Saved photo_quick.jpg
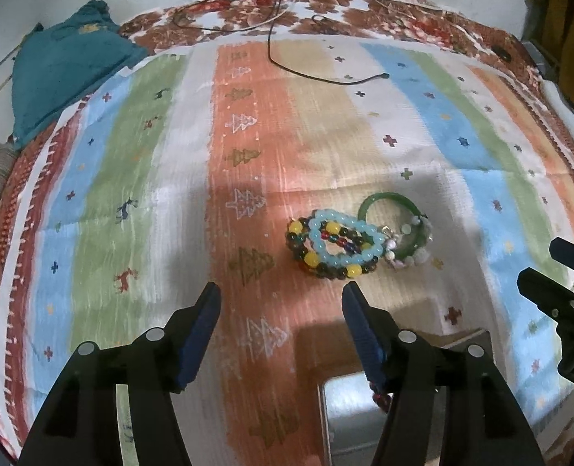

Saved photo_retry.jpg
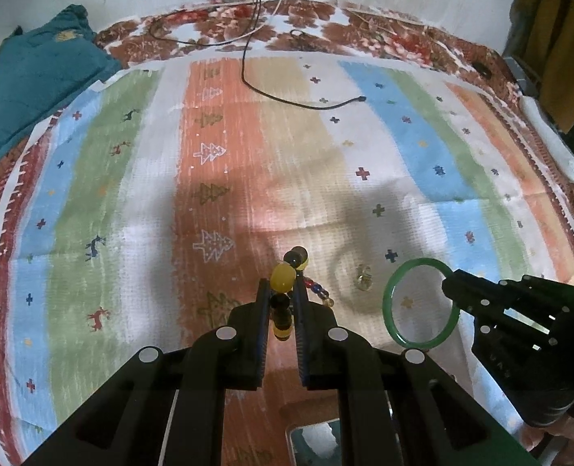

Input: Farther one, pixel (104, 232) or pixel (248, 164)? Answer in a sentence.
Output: Of the two, pixel (104, 232) and pixel (248, 164), the farther is pixel (248, 164).
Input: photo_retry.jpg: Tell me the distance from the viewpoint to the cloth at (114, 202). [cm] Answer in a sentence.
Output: By my estimate, the cloth at (114, 202) is 25 cm from the camera.
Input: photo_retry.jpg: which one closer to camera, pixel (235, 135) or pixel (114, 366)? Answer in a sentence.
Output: Out of pixel (235, 135) and pixel (114, 366), closest to the camera is pixel (114, 366).
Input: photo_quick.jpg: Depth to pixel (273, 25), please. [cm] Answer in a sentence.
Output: The camera is separated from pixel (273, 25) by 46 cm.
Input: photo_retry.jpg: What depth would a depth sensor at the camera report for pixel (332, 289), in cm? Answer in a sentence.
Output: The camera sees pixel (332, 289) at a depth of 24 cm.
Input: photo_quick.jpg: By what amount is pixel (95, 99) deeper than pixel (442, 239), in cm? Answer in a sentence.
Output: Pixel (95, 99) is more remote from the camera than pixel (442, 239) by 10 cm.
